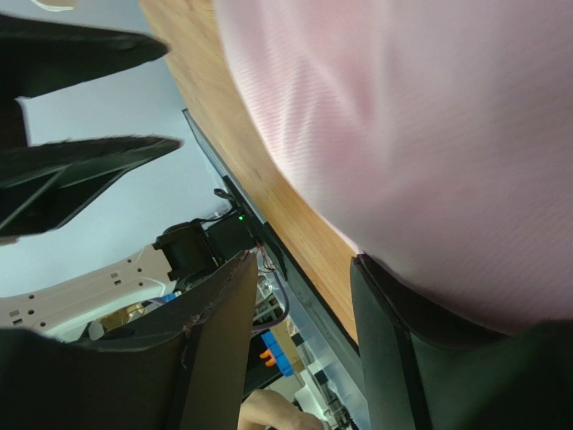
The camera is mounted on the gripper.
Query: Depth of the surface at 61,332 from the viewer?
Result: approx. 0.445 m
Query: Depth of the surface at 439,323 from the viewer?
Result: approx. 0.077 m
Query: Depth of the surface at 211,140 from the viewer?
Result: approx. 0.601 m
